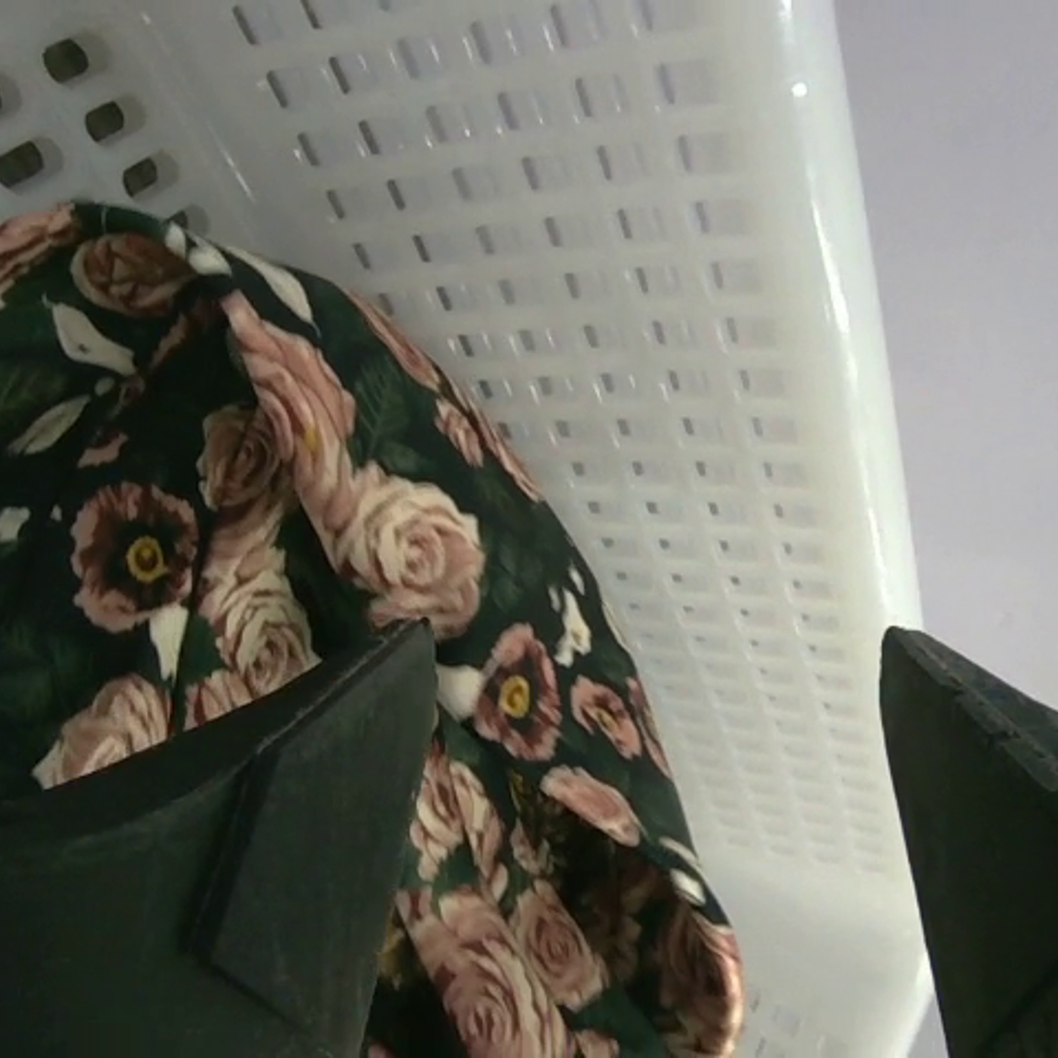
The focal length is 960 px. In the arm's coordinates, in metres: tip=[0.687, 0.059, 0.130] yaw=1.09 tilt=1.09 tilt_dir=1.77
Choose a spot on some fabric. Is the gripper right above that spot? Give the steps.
Fabric: at (135, 474)
Spot straight below the gripper: (490, 605)
Error right in the picture ≈ -0.043 m
Error up in the picture ≈ 0.027 m
Picture right, in the arm's axes = (cos(yaw), sin(yaw)) = (cos(1.09), sin(1.09)) = (0.462, 0.887)
Picture up, in the arm's axes = (-sin(yaw), cos(yaw)) = (-0.887, 0.462)
Move = error right * picture right + error up * picture up = -0.043 * (0.462, 0.887) + 0.027 * (-0.887, 0.462) = (-0.044, -0.026) m
Target = tip + move = (0.687, 0.059) + (-0.044, -0.026) = (0.643, 0.033) m
Distance to move = sqrt((-0.044)^2 + (-0.026)^2) = 0.051 m
Lined up (within 0.02 m)? 0.051 >= 0.02, so no
